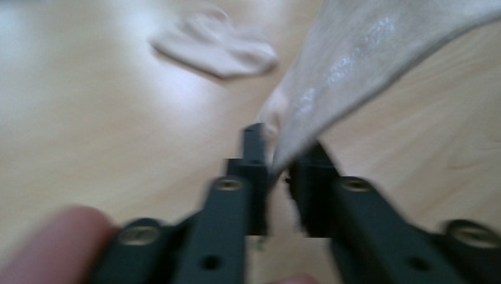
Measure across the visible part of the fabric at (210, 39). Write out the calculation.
Real size ~ 10.6 cm
Opposite edges: (174, 23), (272, 66)
Apparent size = sqrt((272 - 174)**2 + (66 - 23)**2) = 107 px
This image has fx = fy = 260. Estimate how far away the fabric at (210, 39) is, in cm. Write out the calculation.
Depth = focal length * real size / apparent size = 260 * 10.6 / 107 = 25.8 cm
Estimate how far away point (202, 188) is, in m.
0.15
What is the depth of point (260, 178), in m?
0.08
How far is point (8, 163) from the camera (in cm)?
16.7
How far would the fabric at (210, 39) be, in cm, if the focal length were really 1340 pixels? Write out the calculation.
Depth = focal length * real size / apparent size = 1340 * 10.6 / 107 = 132.7 cm
